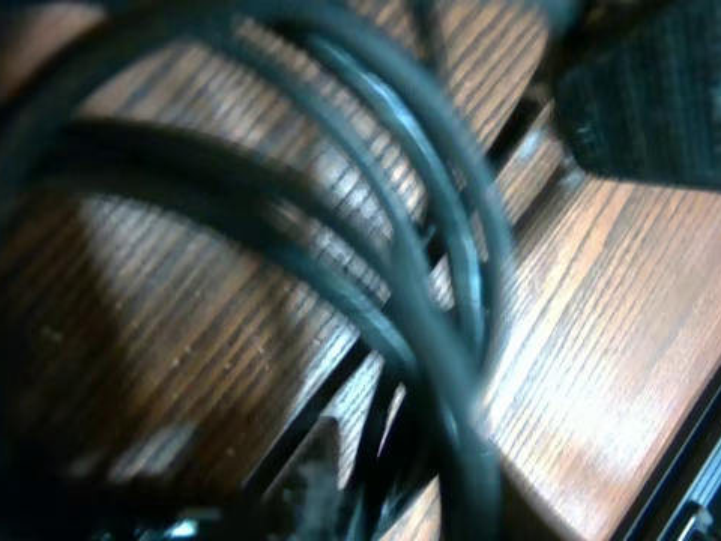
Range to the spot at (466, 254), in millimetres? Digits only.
112
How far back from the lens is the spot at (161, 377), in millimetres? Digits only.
91
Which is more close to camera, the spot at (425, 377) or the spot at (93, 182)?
spot at (93, 182)
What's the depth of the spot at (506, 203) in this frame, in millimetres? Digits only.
124
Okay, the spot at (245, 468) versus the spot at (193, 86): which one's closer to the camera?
spot at (193, 86)
